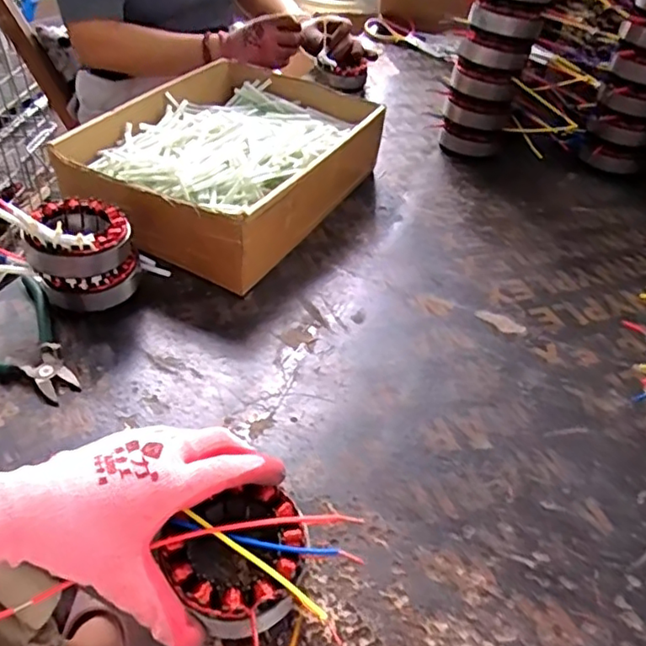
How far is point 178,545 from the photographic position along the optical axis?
0.352m

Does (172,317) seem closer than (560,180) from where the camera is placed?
Yes

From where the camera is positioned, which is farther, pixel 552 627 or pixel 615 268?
pixel 615 268

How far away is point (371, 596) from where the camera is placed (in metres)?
0.376

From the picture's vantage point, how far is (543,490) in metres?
0.441

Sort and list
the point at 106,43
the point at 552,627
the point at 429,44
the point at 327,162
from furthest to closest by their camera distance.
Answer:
the point at 429,44, the point at 106,43, the point at 327,162, the point at 552,627

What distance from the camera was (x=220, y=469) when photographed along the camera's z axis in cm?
35.0

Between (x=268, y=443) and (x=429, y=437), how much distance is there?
4.85 inches

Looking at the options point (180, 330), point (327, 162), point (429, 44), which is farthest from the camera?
point (429, 44)

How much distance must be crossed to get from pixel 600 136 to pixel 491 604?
637 millimetres

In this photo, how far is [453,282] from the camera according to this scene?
1.982 feet

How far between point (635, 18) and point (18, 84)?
3.785 ft

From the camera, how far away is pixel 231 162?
575 mm

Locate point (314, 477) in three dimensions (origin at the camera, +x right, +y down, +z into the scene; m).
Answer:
(-0.006, 0.109, 0.431)

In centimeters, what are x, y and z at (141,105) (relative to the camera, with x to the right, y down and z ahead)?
(-20.6, -24.6, 64.6)

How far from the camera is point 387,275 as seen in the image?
0.601 metres

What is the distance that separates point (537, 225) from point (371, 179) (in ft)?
0.664

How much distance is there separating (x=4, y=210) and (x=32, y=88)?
0.953 metres

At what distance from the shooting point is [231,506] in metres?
0.382

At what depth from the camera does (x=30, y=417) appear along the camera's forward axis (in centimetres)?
44.7

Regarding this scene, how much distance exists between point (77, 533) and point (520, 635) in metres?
0.261

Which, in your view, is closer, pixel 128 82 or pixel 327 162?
pixel 327 162

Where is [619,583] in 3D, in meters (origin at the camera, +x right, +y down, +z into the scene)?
(0.186, 0.162, 0.395)
